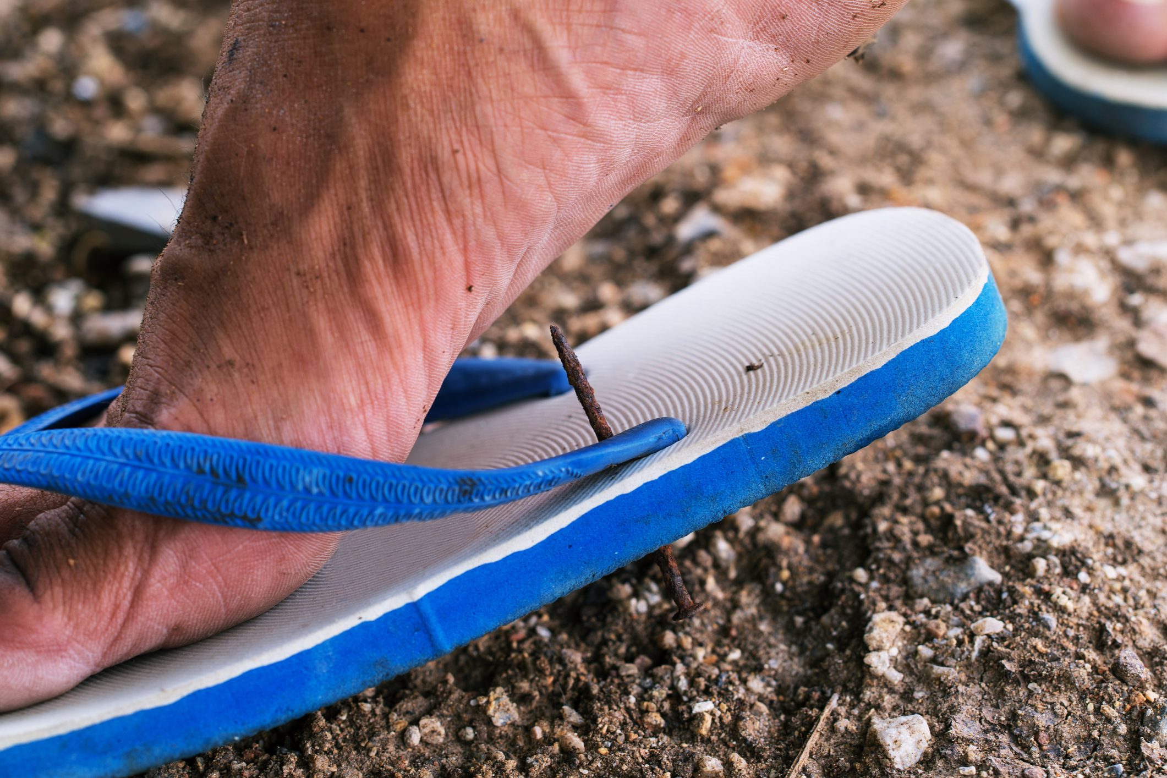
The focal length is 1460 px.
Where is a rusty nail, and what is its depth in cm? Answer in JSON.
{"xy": [604, 434], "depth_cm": 30.7}
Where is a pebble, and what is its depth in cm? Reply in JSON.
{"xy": [950, 577], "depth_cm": 32.1}
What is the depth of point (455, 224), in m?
0.296
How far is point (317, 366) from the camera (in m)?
0.291
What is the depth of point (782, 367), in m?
0.314
